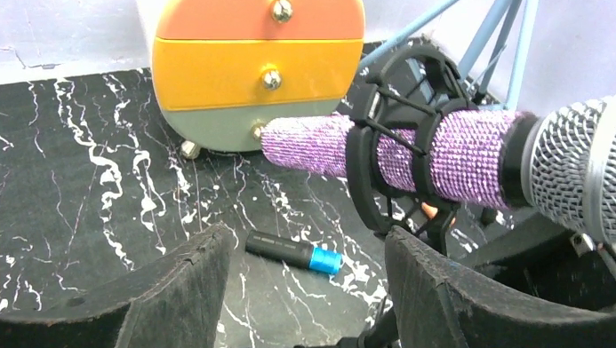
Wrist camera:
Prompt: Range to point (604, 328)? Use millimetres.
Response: Around 41 mm.

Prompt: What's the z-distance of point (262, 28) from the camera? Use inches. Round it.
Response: Around 15 in.

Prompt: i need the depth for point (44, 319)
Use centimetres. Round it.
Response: Around 5 cm.

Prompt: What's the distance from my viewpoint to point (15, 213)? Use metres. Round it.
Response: Around 0.39 m.

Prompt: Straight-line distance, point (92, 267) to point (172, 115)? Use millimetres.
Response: Around 172 mm.

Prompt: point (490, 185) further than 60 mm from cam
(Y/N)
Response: Y.

